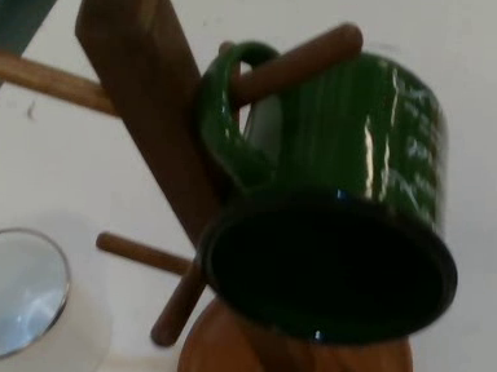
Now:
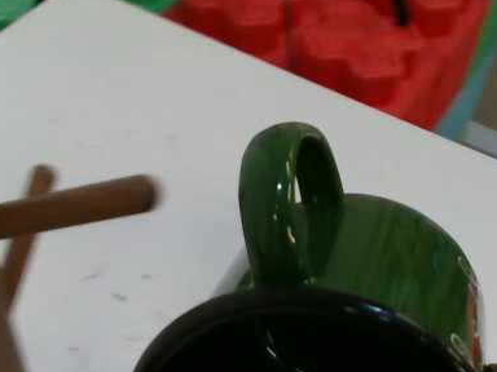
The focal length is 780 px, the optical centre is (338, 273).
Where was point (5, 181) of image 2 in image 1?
hidden
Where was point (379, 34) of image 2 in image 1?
out of view
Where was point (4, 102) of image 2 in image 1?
hidden
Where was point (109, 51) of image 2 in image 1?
out of view
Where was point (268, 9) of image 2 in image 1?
out of view
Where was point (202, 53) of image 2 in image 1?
out of view
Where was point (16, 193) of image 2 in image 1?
hidden
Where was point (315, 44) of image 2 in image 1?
out of view
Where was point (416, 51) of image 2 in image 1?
out of view
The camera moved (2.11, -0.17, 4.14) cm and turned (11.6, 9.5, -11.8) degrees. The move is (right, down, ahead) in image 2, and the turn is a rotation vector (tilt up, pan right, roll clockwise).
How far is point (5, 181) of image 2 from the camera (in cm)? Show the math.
Match in image 1: hidden, so can't triangulate
Depth by eye: about 59.1 cm
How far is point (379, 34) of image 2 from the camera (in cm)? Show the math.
Match in image 1: out of view, so can't triangulate
Depth by eye: about 87.2 cm
